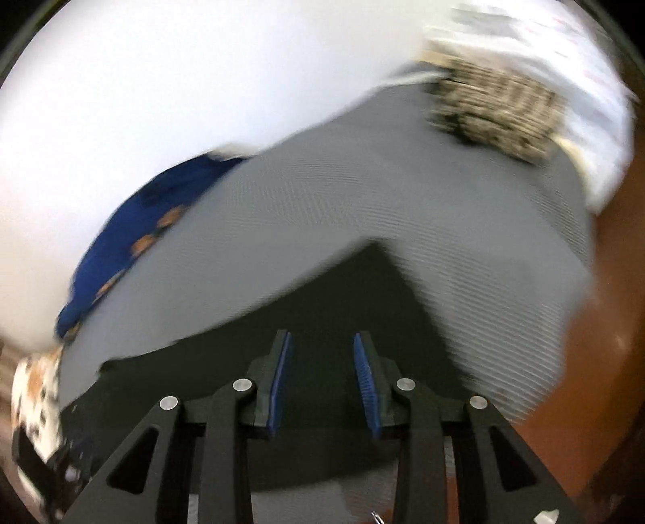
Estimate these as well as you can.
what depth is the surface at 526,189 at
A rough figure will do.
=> 24 centimetres
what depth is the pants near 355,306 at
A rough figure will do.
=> 22 centimetres
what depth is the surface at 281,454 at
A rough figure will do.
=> 17 centimetres
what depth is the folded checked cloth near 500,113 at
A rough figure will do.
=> 25 centimetres
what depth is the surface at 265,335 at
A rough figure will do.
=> 24 centimetres
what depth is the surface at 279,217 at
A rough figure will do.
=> 33 centimetres
